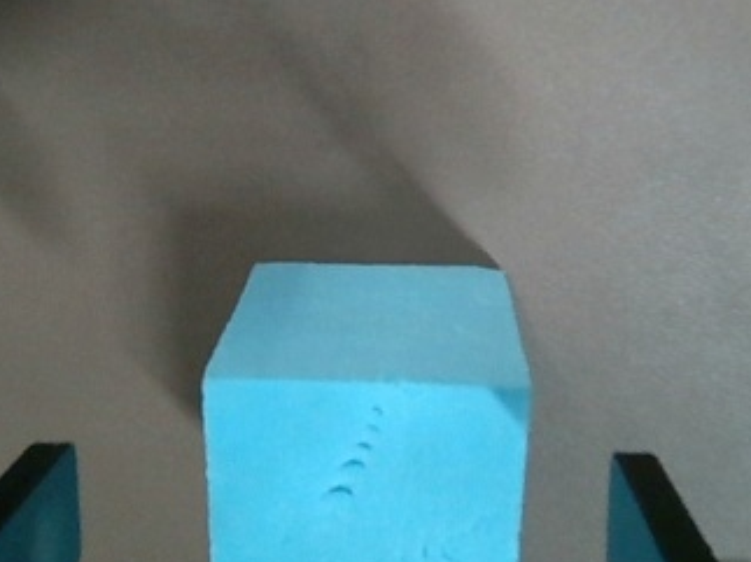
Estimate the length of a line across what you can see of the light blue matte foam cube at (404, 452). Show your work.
Physical size: about 6.0 cm
Edges: (207, 449), (527, 454)
Apparent size = sqrt((527 - 207)^2 + (454 - 449)^2) = 320 px
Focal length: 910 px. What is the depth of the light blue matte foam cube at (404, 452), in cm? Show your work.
Depth = focal length * physical size / apparent size = 910 * 6.0 / 320 = 17.1 cm
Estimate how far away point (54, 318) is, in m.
0.228
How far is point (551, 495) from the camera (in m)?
0.241
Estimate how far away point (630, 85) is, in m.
0.211
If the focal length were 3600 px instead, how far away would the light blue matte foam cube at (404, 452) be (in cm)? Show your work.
Depth = focal length * physical size / apparent size = 3600 * 6.0 / 320 = 67.5 cm
